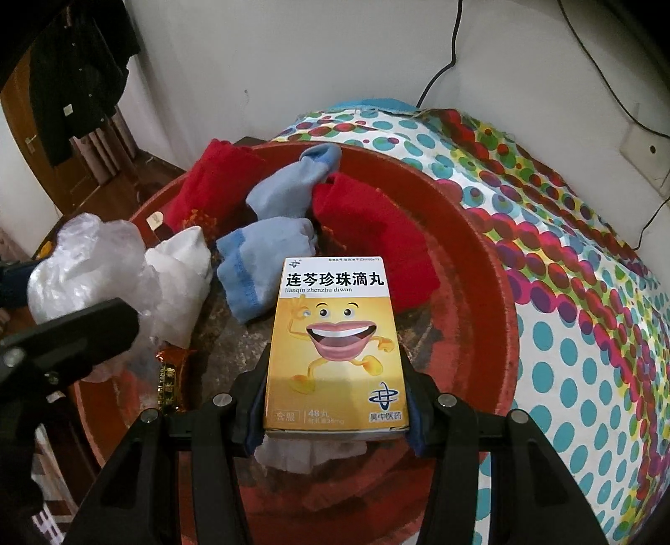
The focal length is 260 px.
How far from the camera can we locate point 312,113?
303mm

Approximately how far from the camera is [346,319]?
0.106m

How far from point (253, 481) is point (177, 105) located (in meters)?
1.171

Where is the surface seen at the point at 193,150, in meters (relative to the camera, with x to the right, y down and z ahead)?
(-0.630, -0.603, 0.918)

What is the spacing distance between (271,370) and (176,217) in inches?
5.96

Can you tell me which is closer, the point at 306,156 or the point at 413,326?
the point at 413,326

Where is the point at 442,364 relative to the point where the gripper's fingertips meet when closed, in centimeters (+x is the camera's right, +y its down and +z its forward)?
(6.7, 1.4, 1.9)

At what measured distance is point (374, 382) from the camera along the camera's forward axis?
0.089 metres

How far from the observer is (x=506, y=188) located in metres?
0.236

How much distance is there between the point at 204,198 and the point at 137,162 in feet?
7.483

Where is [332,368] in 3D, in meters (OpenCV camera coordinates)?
(-0.001, 0.031, 0.092)

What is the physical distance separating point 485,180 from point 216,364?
0.319m

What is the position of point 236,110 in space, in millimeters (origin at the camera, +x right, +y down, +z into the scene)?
(-271, -481, 558)

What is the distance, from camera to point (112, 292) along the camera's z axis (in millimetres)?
61

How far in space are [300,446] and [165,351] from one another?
0.114 m

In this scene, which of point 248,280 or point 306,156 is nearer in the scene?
point 248,280

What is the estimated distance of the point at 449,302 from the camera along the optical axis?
0.170m

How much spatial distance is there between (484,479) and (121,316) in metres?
0.202

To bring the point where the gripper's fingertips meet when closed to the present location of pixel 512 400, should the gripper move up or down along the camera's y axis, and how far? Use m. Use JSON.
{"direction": "down", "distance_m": 0.022}

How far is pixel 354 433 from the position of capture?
0.078 meters

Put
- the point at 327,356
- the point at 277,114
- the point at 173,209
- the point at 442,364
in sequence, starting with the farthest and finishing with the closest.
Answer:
1. the point at 277,114
2. the point at 173,209
3. the point at 442,364
4. the point at 327,356

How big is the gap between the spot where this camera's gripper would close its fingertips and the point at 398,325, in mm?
55

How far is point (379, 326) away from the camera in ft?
0.342

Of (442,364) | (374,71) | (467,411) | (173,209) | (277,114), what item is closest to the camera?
(467,411)

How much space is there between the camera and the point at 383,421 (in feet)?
0.261

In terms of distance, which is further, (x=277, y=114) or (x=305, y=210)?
(x=277, y=114)

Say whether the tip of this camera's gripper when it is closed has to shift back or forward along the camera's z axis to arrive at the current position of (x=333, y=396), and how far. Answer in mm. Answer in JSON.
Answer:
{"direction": "back", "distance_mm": 44}
